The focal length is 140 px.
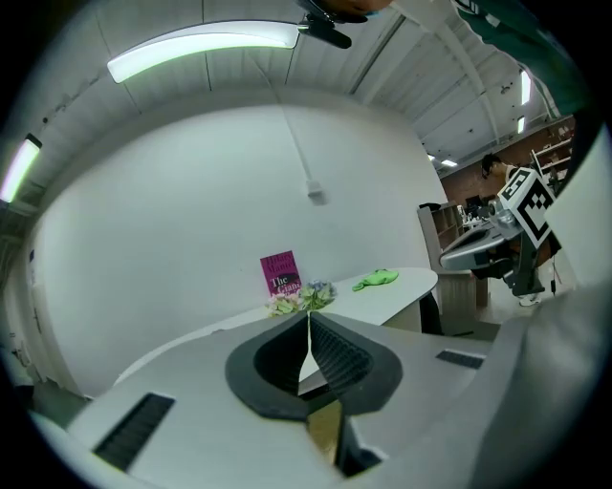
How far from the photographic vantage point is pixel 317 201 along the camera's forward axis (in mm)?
842

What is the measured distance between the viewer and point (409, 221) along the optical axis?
1.05 metres

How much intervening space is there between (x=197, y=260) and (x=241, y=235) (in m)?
0.26

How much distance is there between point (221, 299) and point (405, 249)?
1.27 meters

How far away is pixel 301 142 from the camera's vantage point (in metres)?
0.88

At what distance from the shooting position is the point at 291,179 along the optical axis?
817 mm

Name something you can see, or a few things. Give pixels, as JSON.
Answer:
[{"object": "gold cushion", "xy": [325, 427]}]

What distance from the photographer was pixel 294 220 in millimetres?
785

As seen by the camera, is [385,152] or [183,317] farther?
[385,152]

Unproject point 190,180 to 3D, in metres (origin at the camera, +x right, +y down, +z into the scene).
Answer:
(-0.648, -0.353, 0.651)

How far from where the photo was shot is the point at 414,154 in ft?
4.18

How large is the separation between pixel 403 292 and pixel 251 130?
121.3cm

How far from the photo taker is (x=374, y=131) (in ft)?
3.70

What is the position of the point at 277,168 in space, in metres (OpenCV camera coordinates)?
(-0.168, -0.451, 0.804)

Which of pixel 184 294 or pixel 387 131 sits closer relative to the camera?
pixel 184 294

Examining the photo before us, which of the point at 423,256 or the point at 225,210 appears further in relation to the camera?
the point at 423,256

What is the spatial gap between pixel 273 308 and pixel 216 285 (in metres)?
0.36

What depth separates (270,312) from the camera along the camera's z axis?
0.46m
